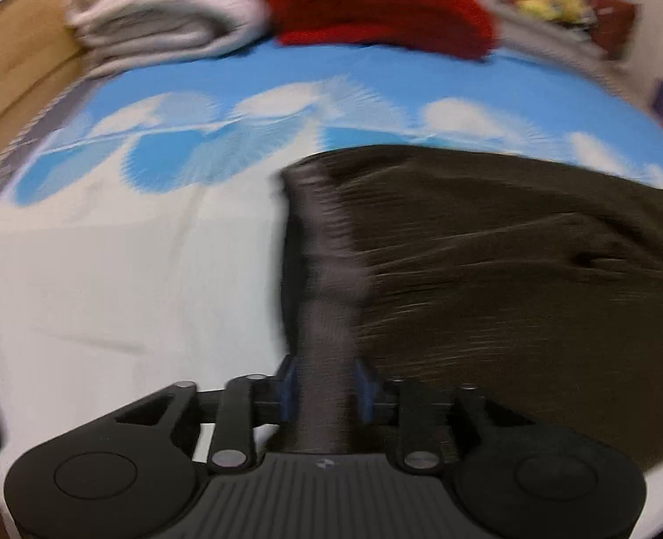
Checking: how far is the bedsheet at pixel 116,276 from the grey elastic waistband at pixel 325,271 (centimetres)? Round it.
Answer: 22 cm
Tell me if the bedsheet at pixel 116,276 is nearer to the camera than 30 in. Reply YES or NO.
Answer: YES
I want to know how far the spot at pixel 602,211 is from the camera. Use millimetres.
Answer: 334 mm
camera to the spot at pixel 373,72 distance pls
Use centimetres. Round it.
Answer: 59 cm
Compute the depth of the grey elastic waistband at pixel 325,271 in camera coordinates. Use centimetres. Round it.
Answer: 26 cm
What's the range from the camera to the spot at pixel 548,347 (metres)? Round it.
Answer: 0.23 m
